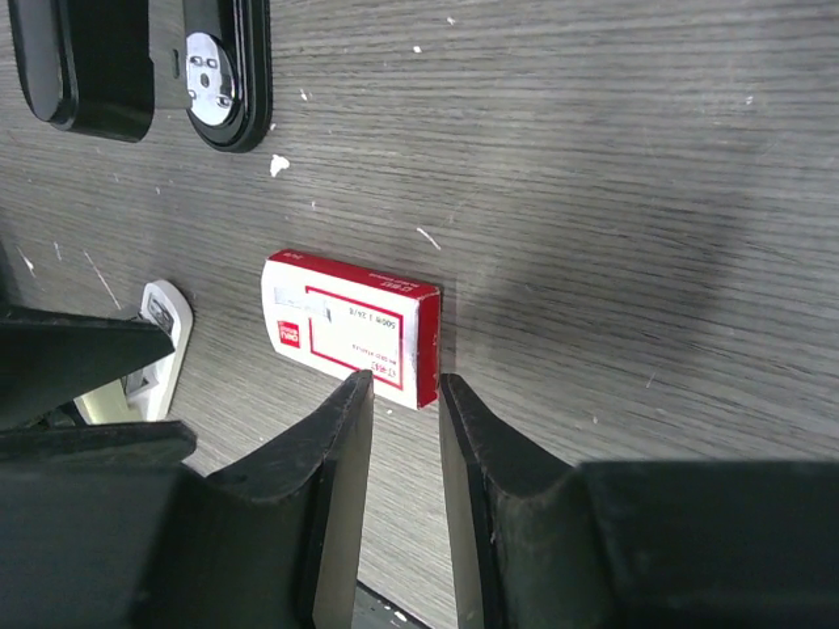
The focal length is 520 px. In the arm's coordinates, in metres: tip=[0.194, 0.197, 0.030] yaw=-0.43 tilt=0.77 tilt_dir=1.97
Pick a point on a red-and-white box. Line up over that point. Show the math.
Red-and-white box: at (338, 317)
Where the gripper would land: (427, 367)
Gap right in the picture: about -0.035 m
Gap up in the picture: about 0.009 m
Picture right, in the arm's axes = (cos(yaw), sin(yaw)) = (cos(-0.43), sin(-0.43)) = (0.909, -0.417)
Picture up, in the arm's axes = (-sin(yaw), cos(yaw)) = (0.417, 0.909)
Move = gap right * picture right + gap up * picture up = -0.035 * (0.909, -0.417) + 0.009 * (0.417, 0.909) = (-0.028, 0.023) m
Goal = tip + move = (0.194, 0.197) + (-0.028, 0.023) = (0.166, 0.220) m
Length of the move = sqrt((-0.028)^2 + 0.023^2) = 0.036 m
Lined up already (within 0.02 m)? 0.036 >= 0.02, so no
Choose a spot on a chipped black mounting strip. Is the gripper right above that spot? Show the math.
Chipped black mounting strip: at (237, 25)
Where the gripper would land: (427, 367)
Gap right in the picture: about -0.070 m
Gap up in the picture: about 0.098 m
Picture right, in the arm's axes = (cos(yaw), sin(yaw)) = (cos(-0.43), sin(-0.43)) = (0.909, -0.417)
Picture up, in the arm's axes = (-sin(yaw), cos(yaw)) = (0.417, 0.909)
Move = gap right * picture right + gap up * picture up = -0.070 * (0.909, -0.417) + 0.098 * (0.417, 0.909) = (-0.023, 0.118) m
Goal = tip + move = (0.194, 0.197) + (-0.023, 0.118) = (0.171, 0.315) m
Length of the move = sqrt((-0.023)^2 + 0.118^2) = 0.120 m
Lined up (within 0.02 m)? 0.120 >= 0.02, so no
